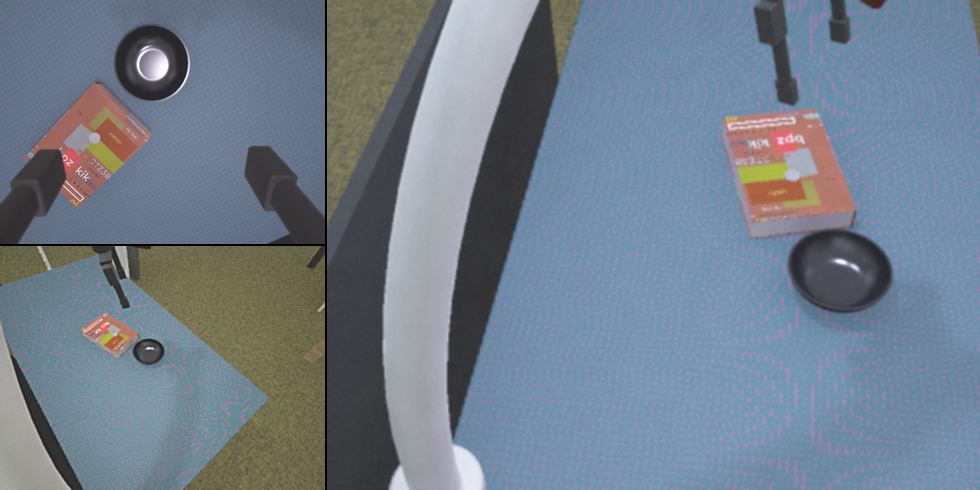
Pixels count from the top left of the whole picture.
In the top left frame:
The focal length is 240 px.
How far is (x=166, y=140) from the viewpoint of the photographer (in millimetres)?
432

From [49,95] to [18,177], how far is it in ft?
1.261

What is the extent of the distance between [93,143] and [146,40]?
19.2 cm

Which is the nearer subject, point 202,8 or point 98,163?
point 202,8

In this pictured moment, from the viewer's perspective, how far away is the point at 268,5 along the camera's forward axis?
1.240 ft

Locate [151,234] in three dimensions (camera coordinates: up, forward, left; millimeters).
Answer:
(-220, 470, 21)

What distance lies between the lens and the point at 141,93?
40.0 cm

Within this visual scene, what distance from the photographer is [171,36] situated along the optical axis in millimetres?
375

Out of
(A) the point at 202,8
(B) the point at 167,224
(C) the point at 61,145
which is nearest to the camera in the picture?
(A) the point at 202,8

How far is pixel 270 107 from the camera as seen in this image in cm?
40.7

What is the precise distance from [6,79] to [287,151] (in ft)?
1.692

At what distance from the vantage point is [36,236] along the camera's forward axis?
490 millimetres

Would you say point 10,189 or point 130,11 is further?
point 10,189

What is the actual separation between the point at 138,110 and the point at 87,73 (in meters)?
0.109

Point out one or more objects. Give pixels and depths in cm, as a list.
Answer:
- book (86,154): 41.4 cm
- bowl (151,63): 40.4 cm
- coin (94,137): 40.5 cm

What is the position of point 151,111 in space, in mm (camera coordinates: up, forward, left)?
(18, 424, 19)

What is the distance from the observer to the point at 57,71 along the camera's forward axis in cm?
42.2

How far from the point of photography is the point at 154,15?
1.289 ft
